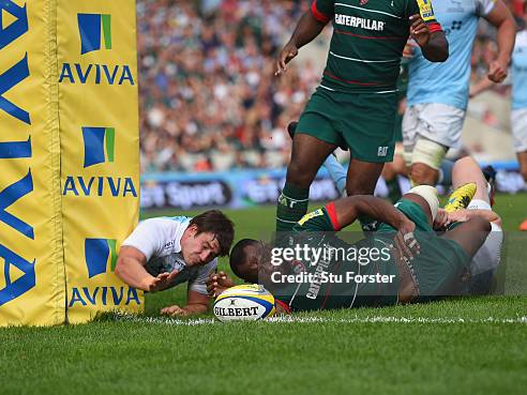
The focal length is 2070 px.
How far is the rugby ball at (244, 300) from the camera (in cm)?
1331.2
